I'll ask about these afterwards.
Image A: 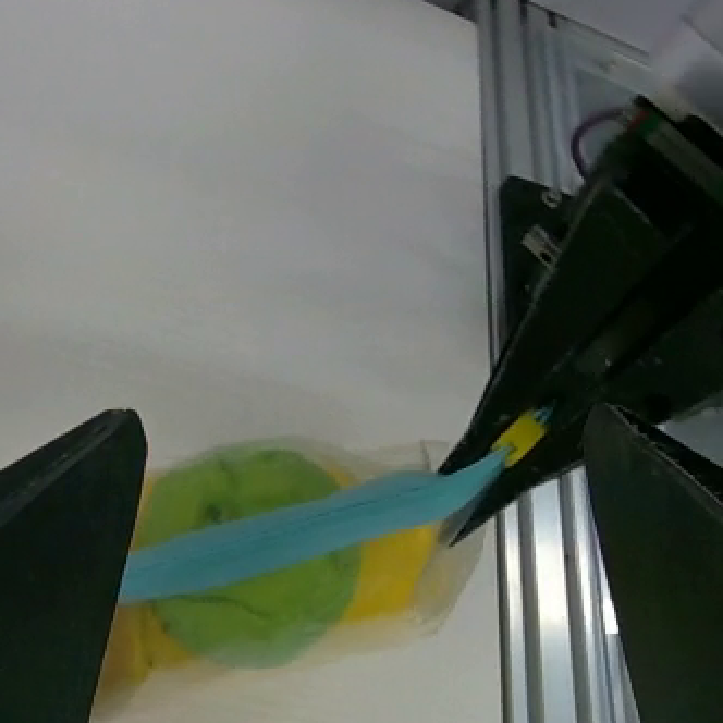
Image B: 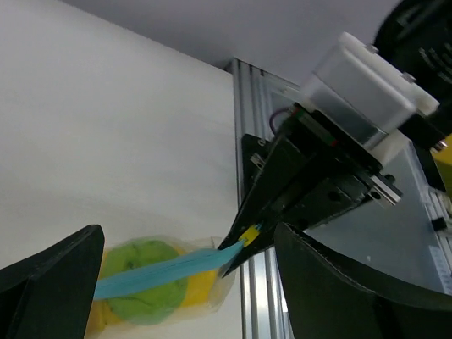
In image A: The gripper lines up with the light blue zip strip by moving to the left.
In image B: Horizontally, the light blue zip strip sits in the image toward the left.
